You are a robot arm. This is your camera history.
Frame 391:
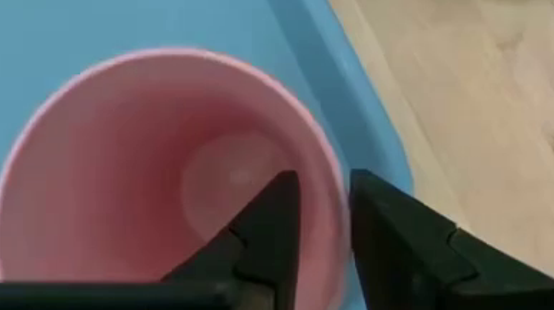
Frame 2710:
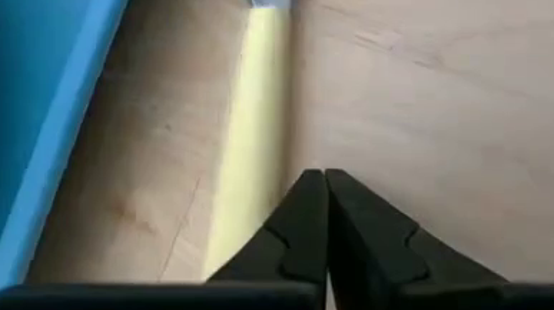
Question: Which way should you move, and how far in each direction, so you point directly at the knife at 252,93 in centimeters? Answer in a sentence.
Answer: Getting the TCP in line with the knife at 252,93 takes 1.6 cm left and 2.2 cm up.

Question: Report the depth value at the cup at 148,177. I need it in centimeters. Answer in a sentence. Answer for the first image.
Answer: The cup at 148,177 lies at roughly 15.9 cm from the camera.

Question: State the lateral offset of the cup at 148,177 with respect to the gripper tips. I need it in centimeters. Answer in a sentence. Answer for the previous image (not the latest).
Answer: Taken left-right from the claw, the cup at 148,177 is located 5.5 cm left.

